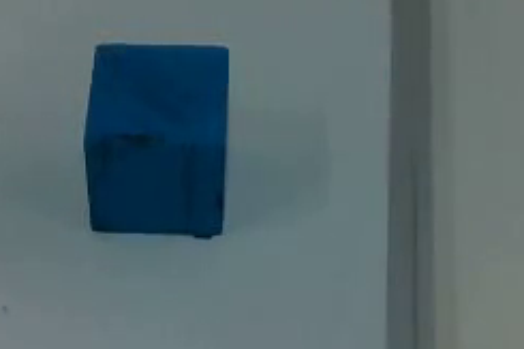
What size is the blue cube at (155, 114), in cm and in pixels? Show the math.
True size: about 6.9 cm
Endpoints: (153, 233), (157, 45)
Apparent size = sqrt((157 - 153)^2 + (233 - 45)^2) = 188 px
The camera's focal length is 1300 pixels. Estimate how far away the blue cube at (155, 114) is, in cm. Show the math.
Distance = focal length * true size / apparent size = 1300 * 6.9 / 188 = 47.7 cm
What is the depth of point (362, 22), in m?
0.560
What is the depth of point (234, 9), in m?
0.567
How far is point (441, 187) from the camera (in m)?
0.499
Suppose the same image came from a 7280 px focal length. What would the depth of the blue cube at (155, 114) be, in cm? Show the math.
Distance = focal length * true size / apparent size = 7280 * 6.9 / 188 = 267.2 cm
